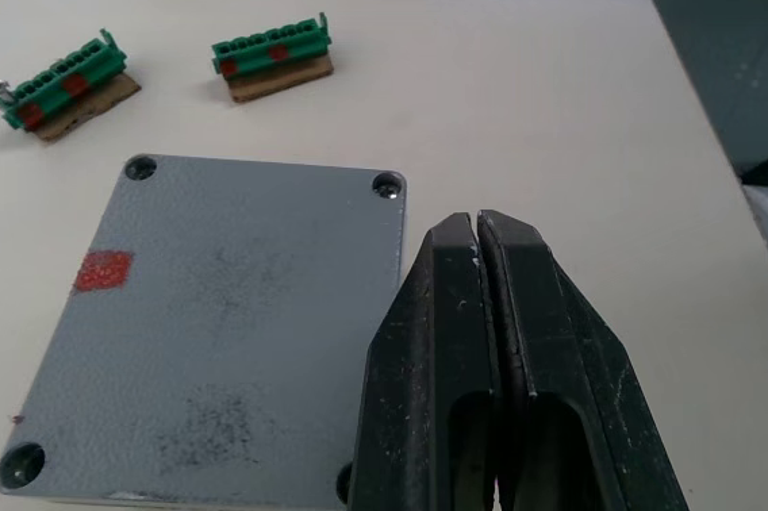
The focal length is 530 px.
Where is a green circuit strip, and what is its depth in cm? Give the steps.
Position in the image: (244, 56)
Endpoints: (214, 65), (327, 32)
Apparent size = √((327 - 214)² + (65 - 32)²) = 118 px
Real size ≈ 4.5 cm
Depth = focal length × real size / apparent size = 530 × 4.5 / 118 = 20.2 cm
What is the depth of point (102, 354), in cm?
10.3
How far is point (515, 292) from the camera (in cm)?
6.7
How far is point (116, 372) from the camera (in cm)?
10.1
